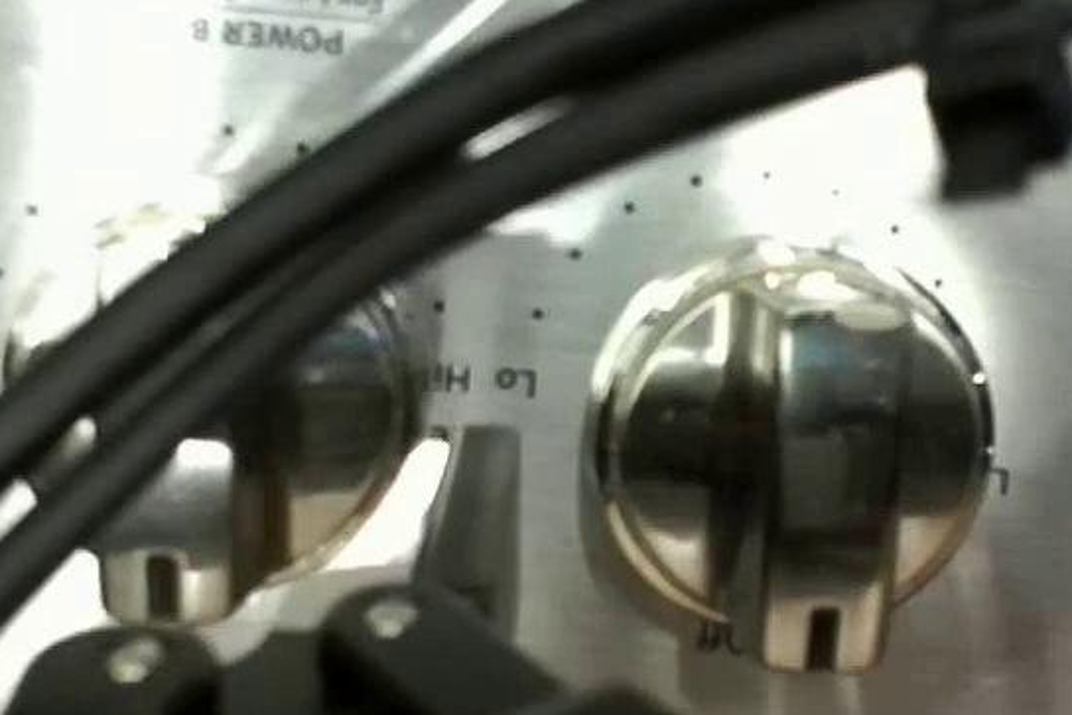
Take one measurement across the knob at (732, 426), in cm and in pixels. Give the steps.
True size: about 5.2 cm
Endpoints: (596, 364), (968, 535)
Size in pixels = sqrt((968 - 596)^2 + (535 - 364)^2) = 409 px
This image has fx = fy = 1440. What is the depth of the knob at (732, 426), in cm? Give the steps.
Distance from the camera = focal length * true size / size in pixels = 1440 * 5.2 / 409 = 18.3 cm
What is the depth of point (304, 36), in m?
0.18
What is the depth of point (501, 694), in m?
0.11
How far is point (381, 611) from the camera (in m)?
0.12
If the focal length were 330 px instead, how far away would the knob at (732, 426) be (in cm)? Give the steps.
Distance from the camera = focal length * true size / size in pixels = 330 * 5.2 / 409 = 4.2 cm
